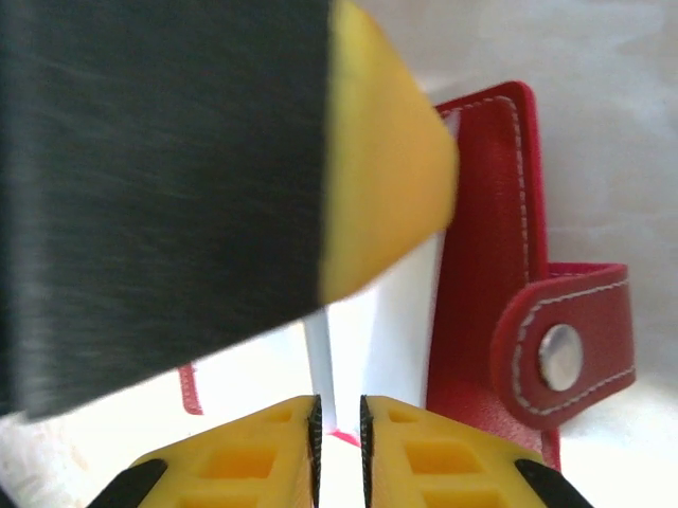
### In this photo, does pixel (442, 132) lie less than 31 millimetres from the point the shot was taken from?
A: Yes B: No
B

### Estimate the camera's range to pixel (175, 256).
A: 28 millimetres B: 19 millimetres C: 42 millimetres
C

### Work out how far pixel (427, 232) is from the camera's viewpoint.
A: 39 millimetres B: 67 millimetres
B

### Which is closer: pixel (609, 469), pixel (199, 403)?
A: pixel (609, 469) B: pixel (199, 403)
A

